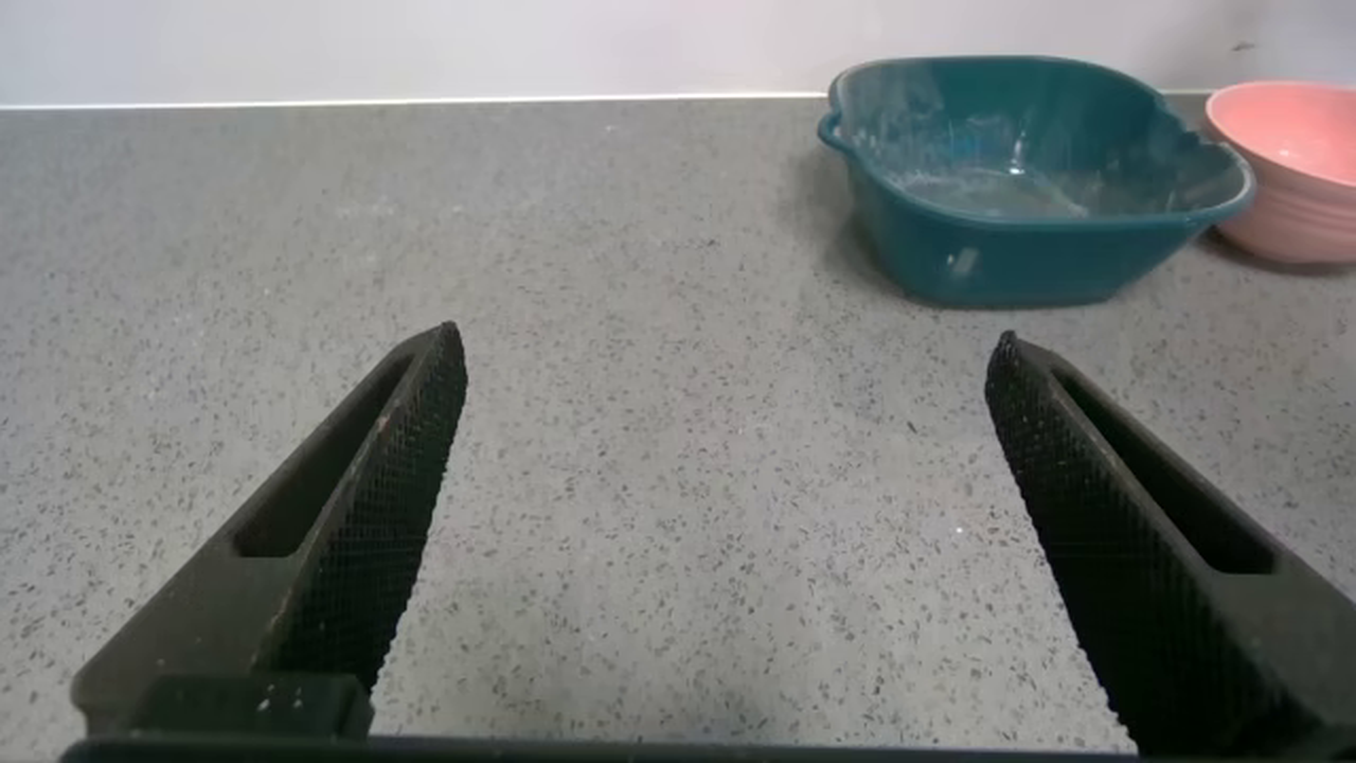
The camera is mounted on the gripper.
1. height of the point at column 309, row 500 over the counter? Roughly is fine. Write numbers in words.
nineteen centimetres
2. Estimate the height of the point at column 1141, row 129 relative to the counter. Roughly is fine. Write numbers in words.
seven centimetres
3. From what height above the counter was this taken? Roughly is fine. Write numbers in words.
twenty-six centimetres
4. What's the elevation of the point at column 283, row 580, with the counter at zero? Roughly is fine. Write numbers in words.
twenty centimetres
